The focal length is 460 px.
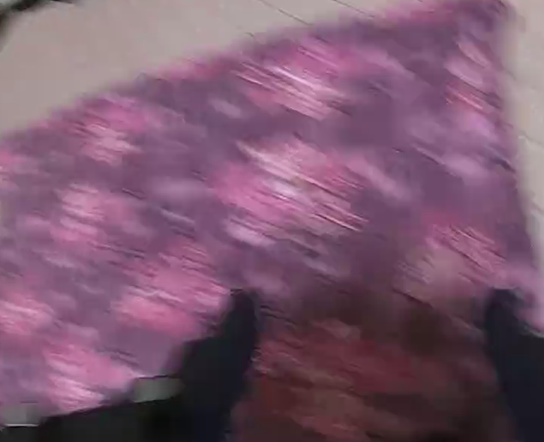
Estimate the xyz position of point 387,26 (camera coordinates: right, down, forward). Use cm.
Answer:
(7.2, -12.6, 27.3)

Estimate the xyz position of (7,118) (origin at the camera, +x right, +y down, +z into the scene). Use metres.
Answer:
(-0.379, -0.128, 0.558)

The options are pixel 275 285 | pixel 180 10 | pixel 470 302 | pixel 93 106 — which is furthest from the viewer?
pixel 180 10

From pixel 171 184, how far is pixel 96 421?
210 mm

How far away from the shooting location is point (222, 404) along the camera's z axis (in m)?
0.09

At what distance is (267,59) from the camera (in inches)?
11.60

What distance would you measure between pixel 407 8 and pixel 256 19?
0.14 metres

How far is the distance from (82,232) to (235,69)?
154 millimetres

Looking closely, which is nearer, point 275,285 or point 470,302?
point 470,302

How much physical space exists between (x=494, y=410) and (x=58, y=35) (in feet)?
2.36

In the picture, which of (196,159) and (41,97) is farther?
(41,97)

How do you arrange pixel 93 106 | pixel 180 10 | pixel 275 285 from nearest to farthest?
pixel 275 285
pixel 93 106
pixel 180 10

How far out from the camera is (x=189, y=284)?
0.25 m

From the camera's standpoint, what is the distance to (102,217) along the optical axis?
11.66 inches

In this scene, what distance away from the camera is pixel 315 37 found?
0.29 metres

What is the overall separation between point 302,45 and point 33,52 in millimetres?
565

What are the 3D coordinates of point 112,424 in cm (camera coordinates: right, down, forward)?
(-3.1, 3.7, 7.6)

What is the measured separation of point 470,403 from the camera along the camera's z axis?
0.540ft

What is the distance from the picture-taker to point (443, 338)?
182mm

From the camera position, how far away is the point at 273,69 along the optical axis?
0.948 feet

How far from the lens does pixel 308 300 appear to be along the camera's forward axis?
220 millimetres

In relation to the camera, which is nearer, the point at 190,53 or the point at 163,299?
the point at 163,299

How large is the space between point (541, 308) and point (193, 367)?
15.1 cm
